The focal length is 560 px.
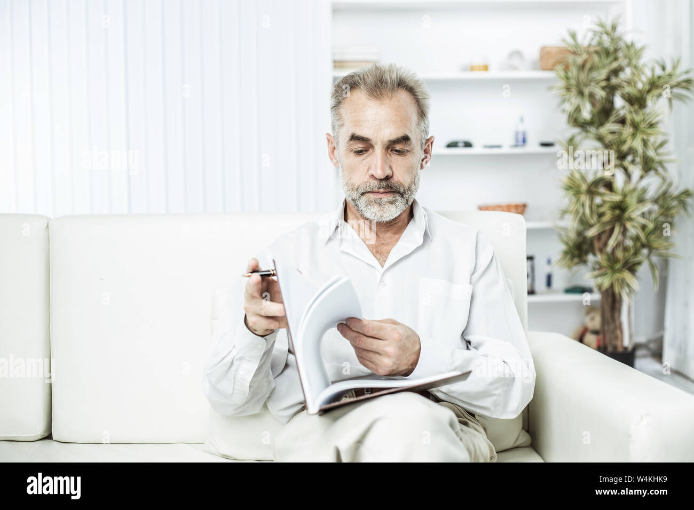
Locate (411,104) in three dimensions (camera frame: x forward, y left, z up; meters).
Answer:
(1.33, -0.15, 0.36)

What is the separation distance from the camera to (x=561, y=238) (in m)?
3.08

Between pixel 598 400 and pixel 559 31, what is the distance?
3067mm

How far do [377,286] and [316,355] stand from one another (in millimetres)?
339

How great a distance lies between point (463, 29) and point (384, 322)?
9.57 ft

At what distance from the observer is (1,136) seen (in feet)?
10.1

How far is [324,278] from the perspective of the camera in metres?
1.25

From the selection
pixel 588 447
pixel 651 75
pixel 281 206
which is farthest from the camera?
pixel 281 206

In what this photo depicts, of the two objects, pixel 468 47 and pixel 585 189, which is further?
pixel 468 47

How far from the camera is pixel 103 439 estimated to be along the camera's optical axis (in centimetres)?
127

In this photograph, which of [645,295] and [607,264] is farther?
[645,295]

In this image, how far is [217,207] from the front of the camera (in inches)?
128

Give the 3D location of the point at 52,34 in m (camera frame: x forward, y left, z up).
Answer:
(3.08, 1.63, 1.22)

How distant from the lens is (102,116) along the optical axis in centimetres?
312

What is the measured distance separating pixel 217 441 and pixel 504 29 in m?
3.13

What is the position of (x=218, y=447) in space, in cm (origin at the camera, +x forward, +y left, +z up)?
(119, 28, -41)

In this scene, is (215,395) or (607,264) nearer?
(215,395)

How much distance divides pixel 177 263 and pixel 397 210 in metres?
0.53

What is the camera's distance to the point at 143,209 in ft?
10.5

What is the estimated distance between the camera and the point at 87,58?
310 centimetres

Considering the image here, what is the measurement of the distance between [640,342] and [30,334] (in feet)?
11.1

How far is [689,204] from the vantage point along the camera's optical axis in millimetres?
3018

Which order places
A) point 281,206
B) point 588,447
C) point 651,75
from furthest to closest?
point 281,206 → point 651,75 → point 588,447
